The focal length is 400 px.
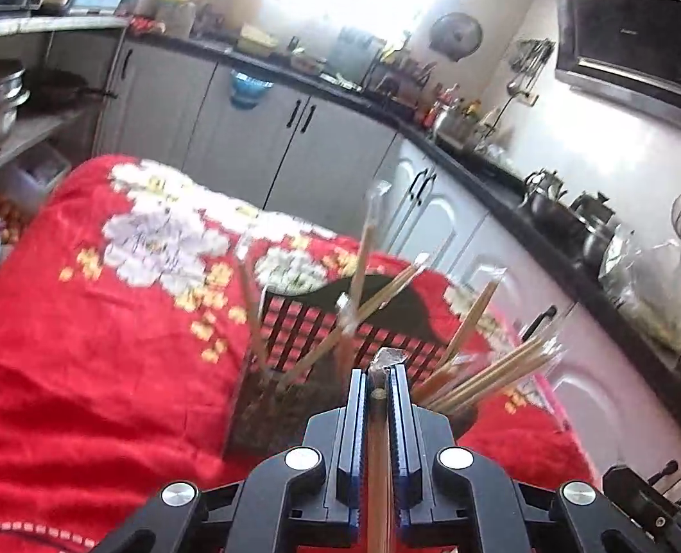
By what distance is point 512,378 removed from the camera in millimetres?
264

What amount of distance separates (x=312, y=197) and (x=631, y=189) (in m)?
1.310

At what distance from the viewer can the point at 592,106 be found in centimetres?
129.5

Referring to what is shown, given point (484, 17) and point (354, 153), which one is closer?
point (354, 153)

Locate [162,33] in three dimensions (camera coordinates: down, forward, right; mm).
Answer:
(-956, 1234, -718)

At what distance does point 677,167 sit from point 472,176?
0.729 metres

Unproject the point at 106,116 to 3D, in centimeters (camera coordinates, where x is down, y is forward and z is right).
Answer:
(-67.4, 135.7, -99.1)

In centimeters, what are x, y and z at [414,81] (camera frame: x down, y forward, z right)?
(-105.5, 192.9, 38.4)

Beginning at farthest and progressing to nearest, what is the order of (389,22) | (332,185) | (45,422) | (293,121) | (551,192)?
(389,22)
(332,185)
(293,121)
(551,192)
(45,422)

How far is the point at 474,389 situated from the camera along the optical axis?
27.5 cm

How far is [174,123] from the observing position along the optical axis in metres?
1.449

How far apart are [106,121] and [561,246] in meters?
1.699

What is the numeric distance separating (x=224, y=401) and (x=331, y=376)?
4.47 inches

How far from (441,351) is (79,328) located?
0.331 m

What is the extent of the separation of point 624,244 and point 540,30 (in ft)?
5.930

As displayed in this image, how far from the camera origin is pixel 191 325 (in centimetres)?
38.1

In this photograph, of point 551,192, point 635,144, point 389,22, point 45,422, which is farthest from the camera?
point 389,22

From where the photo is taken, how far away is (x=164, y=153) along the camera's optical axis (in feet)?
4.963

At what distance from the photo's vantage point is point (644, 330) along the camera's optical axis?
0.524 metres

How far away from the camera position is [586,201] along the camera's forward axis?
1.086 meters

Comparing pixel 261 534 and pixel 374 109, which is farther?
pixel 374 109

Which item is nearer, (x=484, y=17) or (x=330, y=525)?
(x=330, y=525)

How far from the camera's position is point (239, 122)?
1.498 meters
